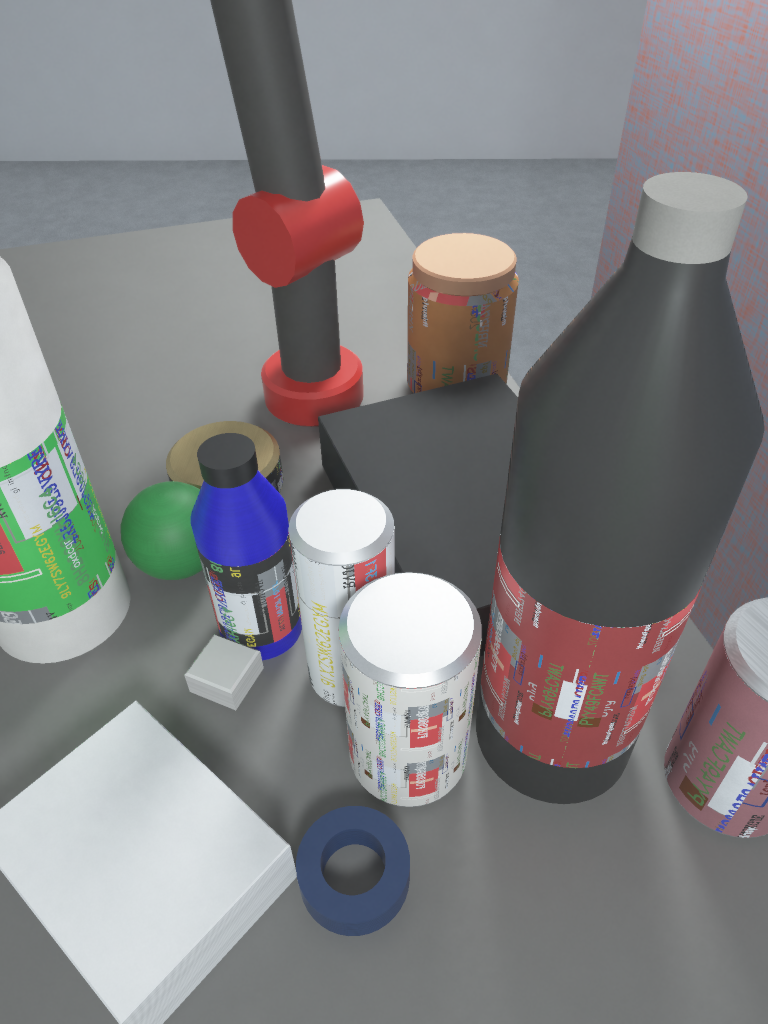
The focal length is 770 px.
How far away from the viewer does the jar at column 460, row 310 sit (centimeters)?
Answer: About 59.8 cm.
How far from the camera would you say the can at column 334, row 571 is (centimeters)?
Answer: About 37.3 cm.
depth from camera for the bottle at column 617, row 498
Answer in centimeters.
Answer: About 26.3 cm.
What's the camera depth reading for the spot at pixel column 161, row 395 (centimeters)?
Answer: About 69.3 cm.
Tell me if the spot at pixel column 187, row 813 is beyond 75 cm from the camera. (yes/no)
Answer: No.
